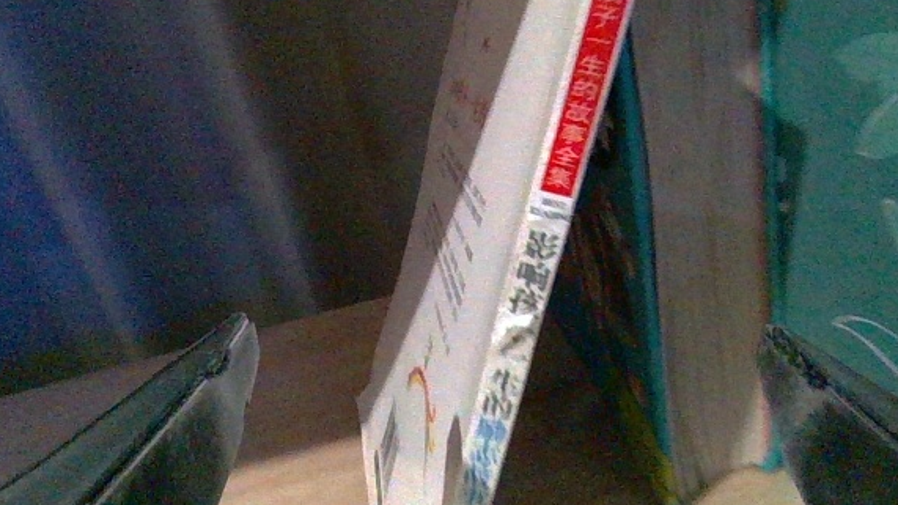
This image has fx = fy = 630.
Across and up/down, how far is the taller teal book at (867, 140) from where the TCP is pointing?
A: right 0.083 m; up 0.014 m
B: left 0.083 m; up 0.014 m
A
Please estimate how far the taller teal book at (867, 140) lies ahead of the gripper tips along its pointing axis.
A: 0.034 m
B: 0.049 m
B
